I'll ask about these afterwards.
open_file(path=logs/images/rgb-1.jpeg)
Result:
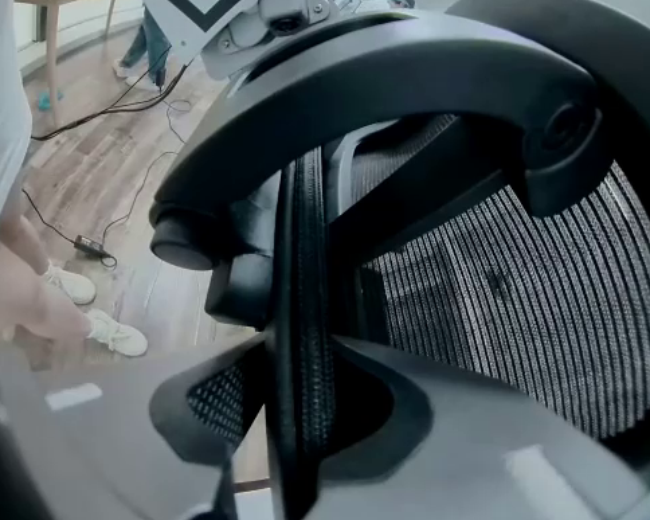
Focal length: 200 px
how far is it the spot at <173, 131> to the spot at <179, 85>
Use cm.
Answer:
67
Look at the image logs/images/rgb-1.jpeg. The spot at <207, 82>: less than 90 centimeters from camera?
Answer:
nope
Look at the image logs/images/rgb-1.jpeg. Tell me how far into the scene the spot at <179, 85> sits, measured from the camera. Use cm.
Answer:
112
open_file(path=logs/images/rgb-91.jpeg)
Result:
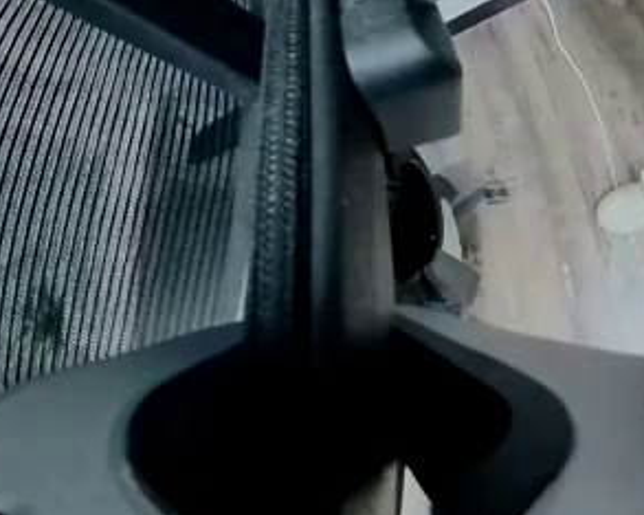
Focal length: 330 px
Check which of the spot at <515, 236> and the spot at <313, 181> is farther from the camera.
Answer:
spot at <515, 236>
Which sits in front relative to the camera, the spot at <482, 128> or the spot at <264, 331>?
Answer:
spot at <264, 331>
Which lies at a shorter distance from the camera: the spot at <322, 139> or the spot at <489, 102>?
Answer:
spot at <322, 139>
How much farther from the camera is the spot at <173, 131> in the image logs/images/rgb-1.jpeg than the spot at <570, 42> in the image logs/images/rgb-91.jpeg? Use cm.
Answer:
24
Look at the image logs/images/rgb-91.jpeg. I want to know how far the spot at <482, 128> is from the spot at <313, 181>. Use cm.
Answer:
117
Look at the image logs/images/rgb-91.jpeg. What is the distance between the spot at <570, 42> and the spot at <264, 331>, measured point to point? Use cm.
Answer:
128
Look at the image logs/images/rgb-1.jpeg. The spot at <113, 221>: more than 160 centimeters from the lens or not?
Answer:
nope
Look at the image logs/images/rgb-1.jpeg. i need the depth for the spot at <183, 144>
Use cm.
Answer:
105
